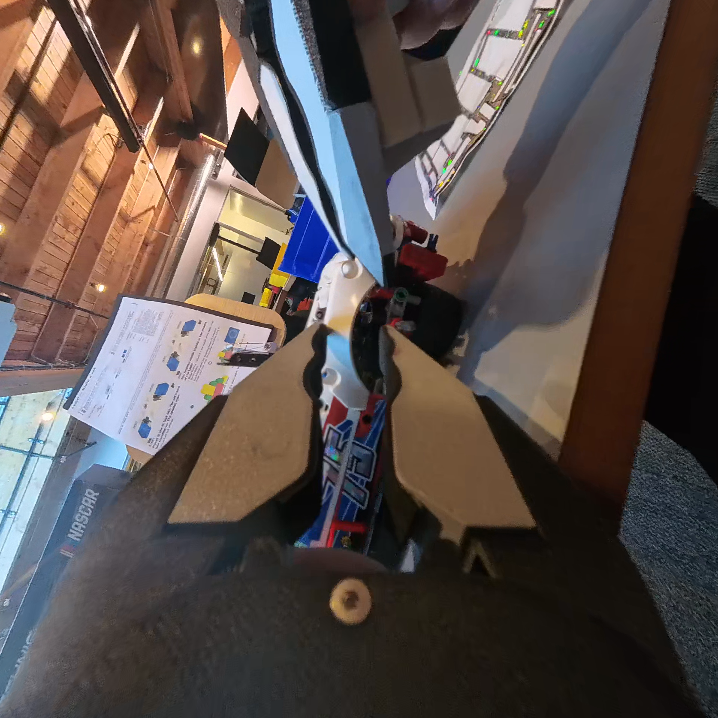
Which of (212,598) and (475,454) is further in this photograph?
(475,454)

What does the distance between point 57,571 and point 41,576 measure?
0.062 feet

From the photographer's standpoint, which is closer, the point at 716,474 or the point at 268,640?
the point at 268,640

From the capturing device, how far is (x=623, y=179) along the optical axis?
0.393 feet

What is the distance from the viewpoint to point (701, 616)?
0.570 m

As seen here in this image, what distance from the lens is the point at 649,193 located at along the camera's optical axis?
0.120m

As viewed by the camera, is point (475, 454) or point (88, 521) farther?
point (88, 521)

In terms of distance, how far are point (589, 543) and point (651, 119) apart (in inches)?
5.68

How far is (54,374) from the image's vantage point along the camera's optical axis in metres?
4.385

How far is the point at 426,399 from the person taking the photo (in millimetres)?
93

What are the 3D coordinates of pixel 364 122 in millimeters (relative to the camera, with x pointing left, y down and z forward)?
(-2, -75, 110)

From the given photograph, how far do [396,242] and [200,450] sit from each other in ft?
0.427

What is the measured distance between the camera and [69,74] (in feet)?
12.149

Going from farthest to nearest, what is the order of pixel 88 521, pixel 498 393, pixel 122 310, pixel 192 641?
pixel 122 310, pixel 88 521, pixel 498 393, pixel 192 641

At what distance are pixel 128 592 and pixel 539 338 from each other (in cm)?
13.8

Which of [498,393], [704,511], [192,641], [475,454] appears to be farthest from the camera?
[704,511]

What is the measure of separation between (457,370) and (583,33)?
0.176 m

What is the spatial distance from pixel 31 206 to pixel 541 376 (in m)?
5.348

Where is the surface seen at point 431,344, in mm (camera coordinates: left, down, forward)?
(-39, -7, 183)

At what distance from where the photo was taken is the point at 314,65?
0.334ft

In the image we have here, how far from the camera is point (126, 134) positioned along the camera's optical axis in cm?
436.0

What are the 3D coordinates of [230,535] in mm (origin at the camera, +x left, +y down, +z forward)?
(23, 32, 62)

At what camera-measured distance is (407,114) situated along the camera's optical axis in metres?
0.121
